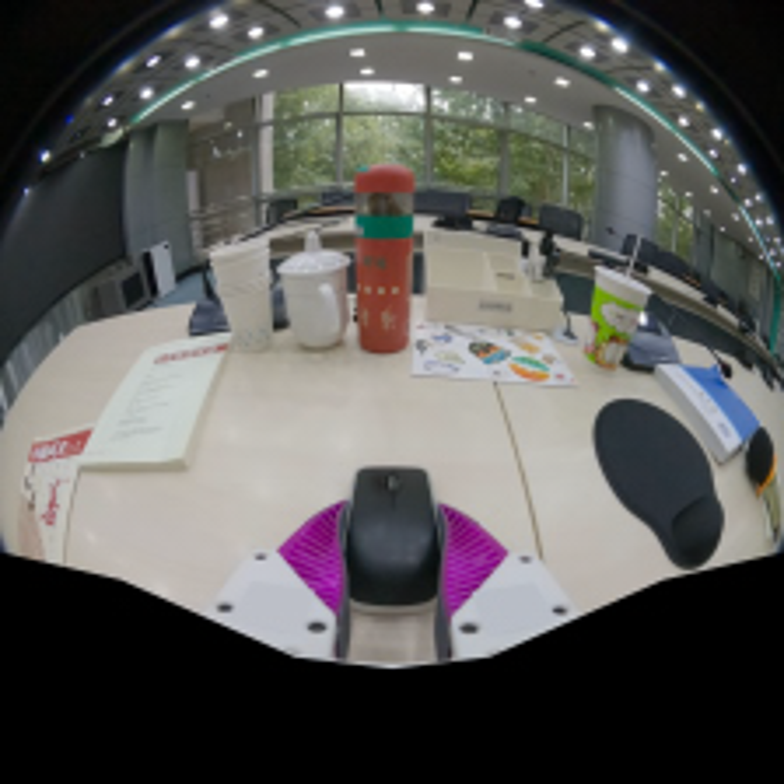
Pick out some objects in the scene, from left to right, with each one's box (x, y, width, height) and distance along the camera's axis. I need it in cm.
white booklet: [80, 332, 151, 137], 25.4 cm
white paper cup: [210, 238, 60, 52], 30.2 cm
white paper cup: [220, 284, 53, 70], 35.0 cm
white lidded mug: [276, 231, 74, 119], 31.1 cm
red thermos bottle: [354, 164, 59, 190], 26.6 cm
colorful sticker sheet: [413, 322, 161, 66], 38.2 cm
beige storage box: [424, 228, 140, 104], 44.9 cm
black office chair: [486, 196, 39, 42], 231.1 cm
black office chair: [539, 203, 45, 39], 236.3 cm
green drink cup: [584, 266, 67, 105], 28.7 cm

